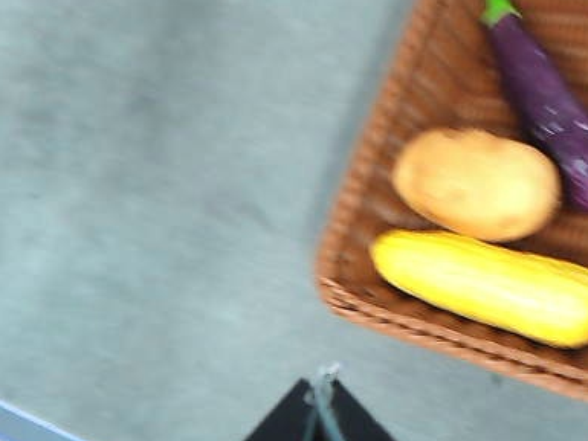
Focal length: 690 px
Q: How far does the purple eggplant at pixel (556,118) lie from the point of view of this shot? Reply in plain English.
A: I'd say 381 millimeters.
Q: Any idea how wide the orange-brown tuber at pixel (475,183) is? Reply in plain English.
A: Roughly 57 millimeters.
Q: checking depth order, the grey table at pixel (57,124) or the yellow corn cob at pixel (494,289) nearer the camera? Reply in plain English.
A: I'd say the yellow corn cob.
